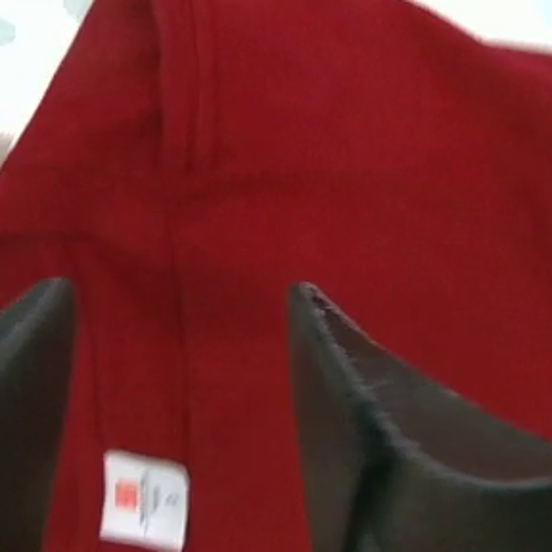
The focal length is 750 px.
Q1. How wide should I open the fingers to get around the small white rectangular label?
A1. 2.4 cm

Q2. please estimate depth for the small white rectangular label
A2. Maybe 22.0 cm.

